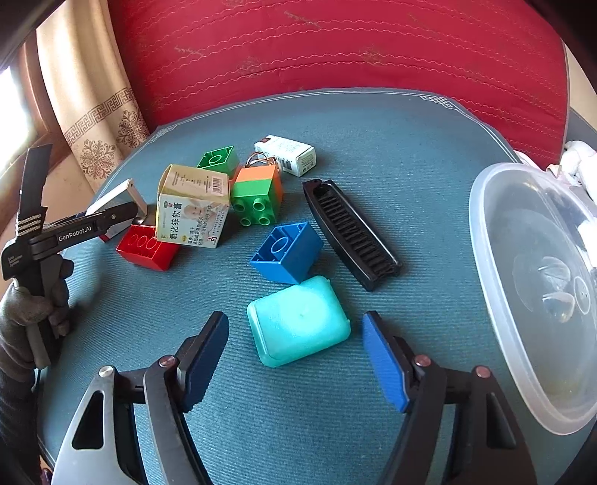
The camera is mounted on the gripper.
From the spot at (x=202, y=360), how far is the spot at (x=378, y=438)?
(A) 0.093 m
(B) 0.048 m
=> A
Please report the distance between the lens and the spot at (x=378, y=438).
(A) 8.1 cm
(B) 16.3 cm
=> A
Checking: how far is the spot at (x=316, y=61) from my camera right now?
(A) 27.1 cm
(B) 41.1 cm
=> B
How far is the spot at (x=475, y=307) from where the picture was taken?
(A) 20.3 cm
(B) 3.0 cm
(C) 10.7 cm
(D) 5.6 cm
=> C
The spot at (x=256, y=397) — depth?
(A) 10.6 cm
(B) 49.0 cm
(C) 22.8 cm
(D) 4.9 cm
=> A
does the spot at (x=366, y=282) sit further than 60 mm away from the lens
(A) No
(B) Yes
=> B
